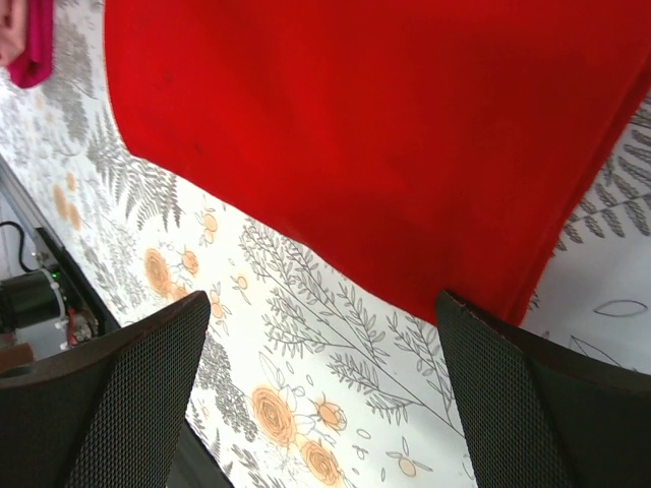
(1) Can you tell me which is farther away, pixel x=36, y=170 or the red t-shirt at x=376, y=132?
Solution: pixel x=36, y=170
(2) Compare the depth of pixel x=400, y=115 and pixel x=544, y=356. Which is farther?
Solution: pixel x=400, y=115
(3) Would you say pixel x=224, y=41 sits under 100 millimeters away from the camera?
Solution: no
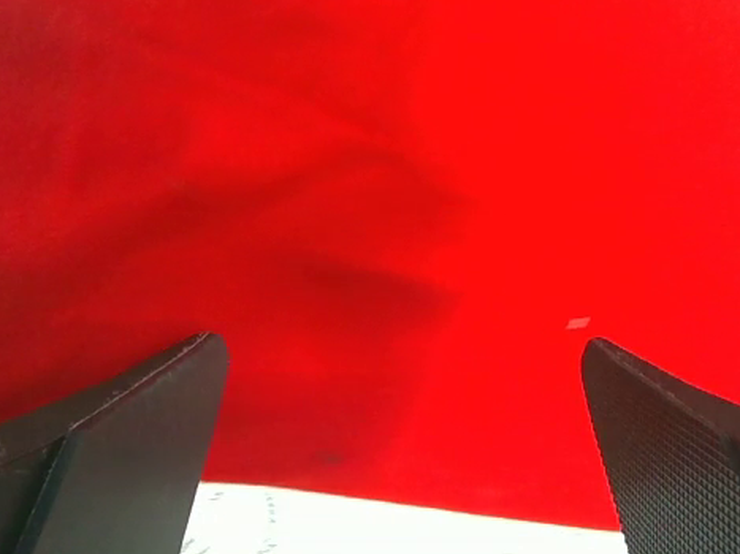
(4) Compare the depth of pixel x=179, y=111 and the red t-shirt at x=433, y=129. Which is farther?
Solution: the red t-shirt at x=433, y=129
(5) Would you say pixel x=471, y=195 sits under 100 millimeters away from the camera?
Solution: no
